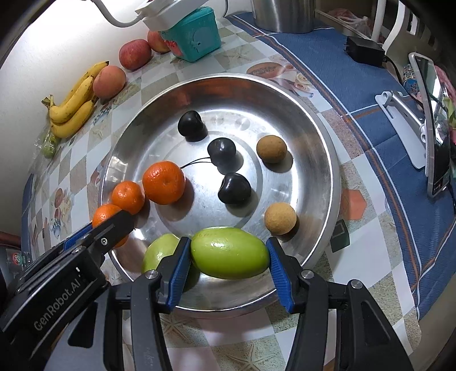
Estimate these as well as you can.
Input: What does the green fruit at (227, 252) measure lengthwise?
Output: around 49 millimetres
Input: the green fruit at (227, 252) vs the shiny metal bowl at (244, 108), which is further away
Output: the shiny metal bowl
